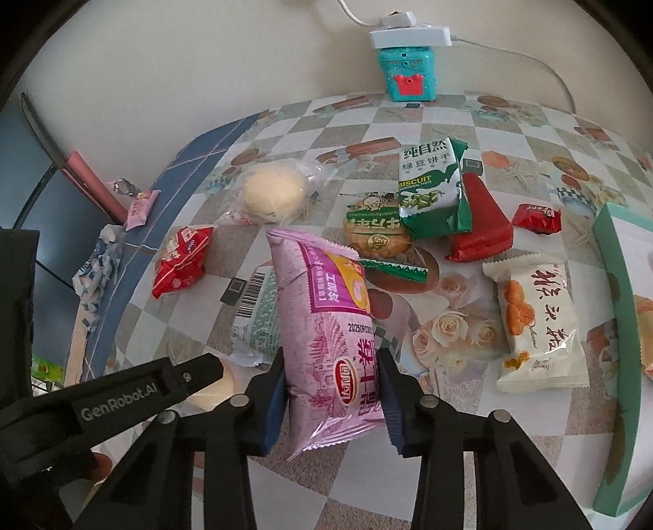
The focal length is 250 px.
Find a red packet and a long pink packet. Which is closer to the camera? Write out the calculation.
Red packet: at (540, 219), depth: about 13.2 cm
Long pink packet: at (325, 321), depth: about 9.8 cm
Depths: 9.8 < 13.2
Closer: long pink packet
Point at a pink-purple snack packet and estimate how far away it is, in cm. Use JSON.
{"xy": [139, 208], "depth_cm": 34.1}
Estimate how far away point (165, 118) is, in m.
0.478
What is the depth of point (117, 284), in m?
0.296
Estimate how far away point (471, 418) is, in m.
0.069
